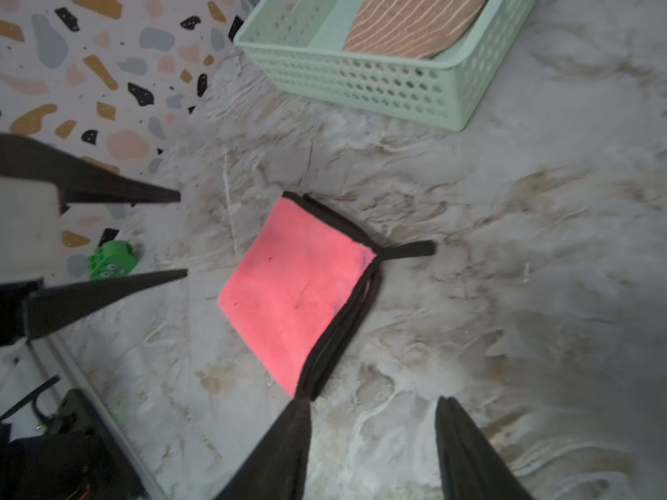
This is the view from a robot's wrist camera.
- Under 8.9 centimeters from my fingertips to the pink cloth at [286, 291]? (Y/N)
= N.
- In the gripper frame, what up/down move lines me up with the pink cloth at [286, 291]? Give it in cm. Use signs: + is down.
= 7.5
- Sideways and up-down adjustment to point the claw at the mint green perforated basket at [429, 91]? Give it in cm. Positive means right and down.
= [4.7, -9.4]
